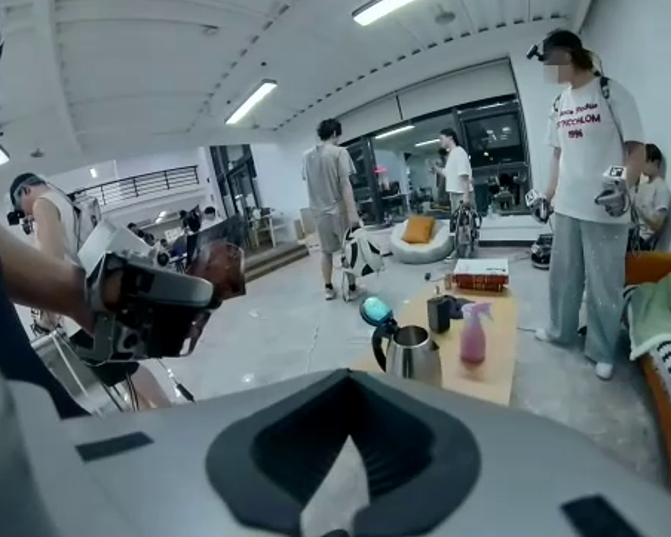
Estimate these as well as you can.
> Estimate depth: the teapot located at column 410, row 355. No need to be exact.
~48 centimetres
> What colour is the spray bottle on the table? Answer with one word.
Pink
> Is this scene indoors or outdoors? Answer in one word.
Indoors
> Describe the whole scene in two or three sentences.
Several people stand around a bright indoor room with white walls and large dark windows, and some of them wear head-mounted gear or hold devices. In the middle is a low table with a metal kettle whose lid is open, a spray bottle and a red and white box. Part of a grey device with a dark opening fills the bottom of the view.
